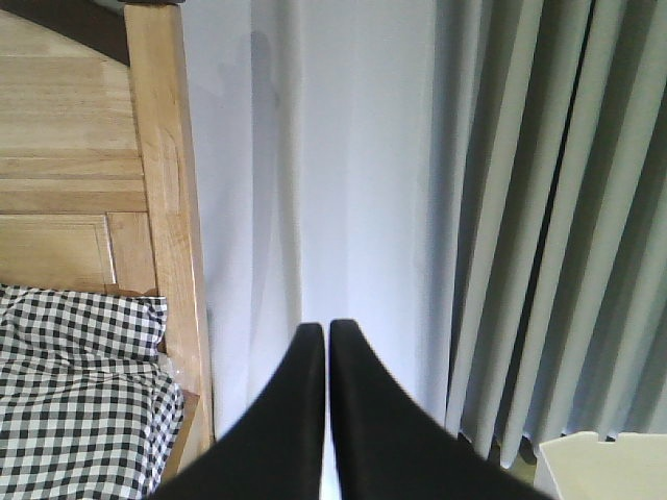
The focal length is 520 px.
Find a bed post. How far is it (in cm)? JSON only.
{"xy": [153, 25], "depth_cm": 68.2}
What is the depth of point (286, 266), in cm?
90.6
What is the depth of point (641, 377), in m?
1.231
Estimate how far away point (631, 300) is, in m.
1.099
